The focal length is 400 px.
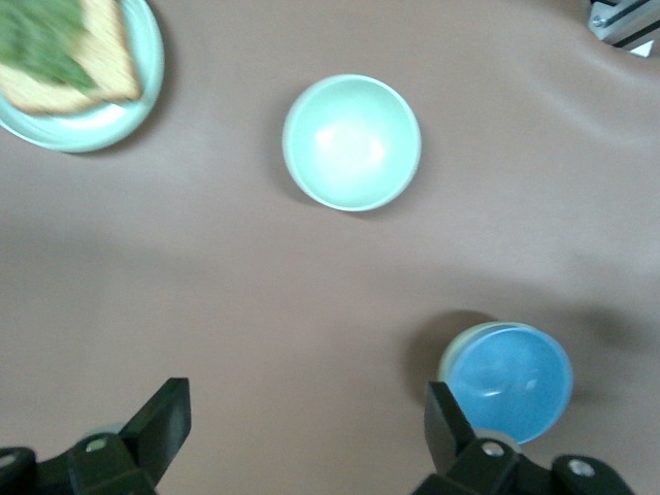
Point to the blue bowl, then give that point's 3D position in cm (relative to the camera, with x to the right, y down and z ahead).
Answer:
(508, 382), at (20.4, 15.2, 46.2)

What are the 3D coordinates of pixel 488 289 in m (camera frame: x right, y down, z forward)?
(0.186, 0.045, 0.479)

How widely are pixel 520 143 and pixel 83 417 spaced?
23.97 inches

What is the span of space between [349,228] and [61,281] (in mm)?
336

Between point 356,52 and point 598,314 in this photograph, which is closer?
point 356,52

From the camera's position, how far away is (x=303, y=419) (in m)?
0.483

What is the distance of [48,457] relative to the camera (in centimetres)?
47.3

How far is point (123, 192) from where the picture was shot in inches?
17.69

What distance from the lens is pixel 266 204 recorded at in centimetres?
45.8

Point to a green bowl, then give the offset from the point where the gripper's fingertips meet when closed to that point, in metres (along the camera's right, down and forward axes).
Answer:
(454, 362), offset (0.139, 0.055, 0.259)

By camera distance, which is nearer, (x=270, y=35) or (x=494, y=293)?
(x=270, y=35)

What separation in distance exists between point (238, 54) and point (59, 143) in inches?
8.48

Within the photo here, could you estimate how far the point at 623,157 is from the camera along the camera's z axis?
47.1 cm

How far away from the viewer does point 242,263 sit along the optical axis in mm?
463

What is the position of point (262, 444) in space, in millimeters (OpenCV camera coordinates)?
(-86, 235, 484)

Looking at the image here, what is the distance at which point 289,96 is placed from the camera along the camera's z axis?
44.8 centimetres

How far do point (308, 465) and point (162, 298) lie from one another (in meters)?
0.269

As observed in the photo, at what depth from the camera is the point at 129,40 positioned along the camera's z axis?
0.423m
